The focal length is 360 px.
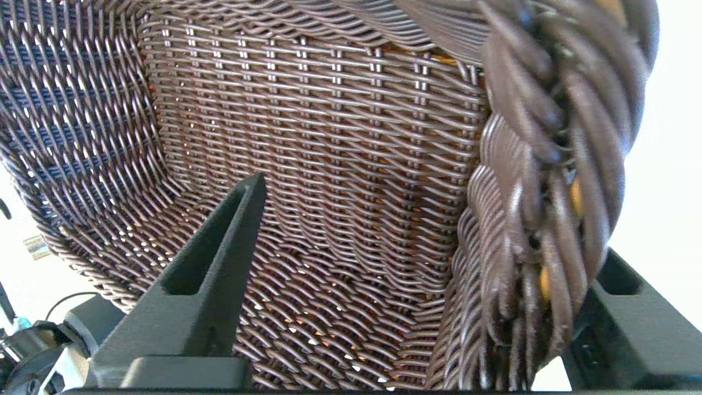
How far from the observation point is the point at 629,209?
215mm

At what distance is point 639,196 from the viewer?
0.690 ft

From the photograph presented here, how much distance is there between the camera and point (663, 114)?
0.628 ft

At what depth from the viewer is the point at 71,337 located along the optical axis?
49.8cm

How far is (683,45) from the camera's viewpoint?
0.18 meters

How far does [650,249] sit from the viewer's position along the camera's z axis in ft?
0.71
